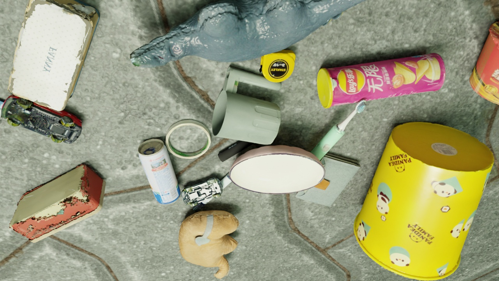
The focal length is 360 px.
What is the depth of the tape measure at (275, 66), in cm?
61.5
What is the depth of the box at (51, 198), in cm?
68.5
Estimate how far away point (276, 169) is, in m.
0.706
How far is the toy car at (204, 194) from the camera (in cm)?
76.2
